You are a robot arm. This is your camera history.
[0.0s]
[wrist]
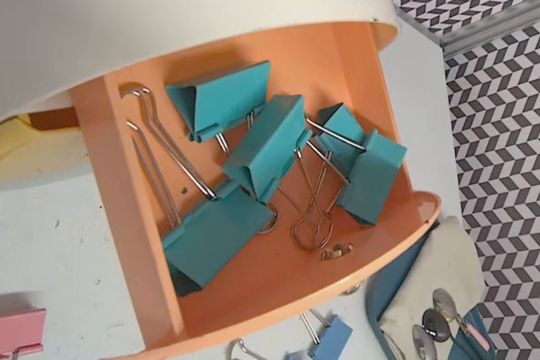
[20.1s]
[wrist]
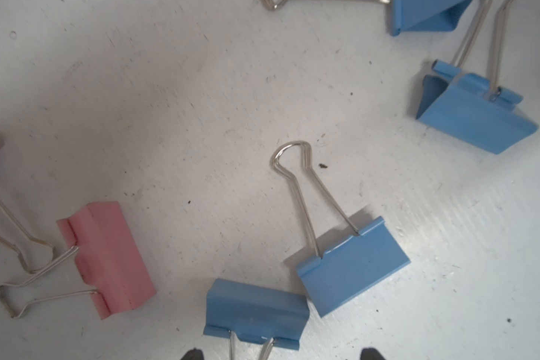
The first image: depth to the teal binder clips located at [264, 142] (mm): 250
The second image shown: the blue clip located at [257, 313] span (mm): 50
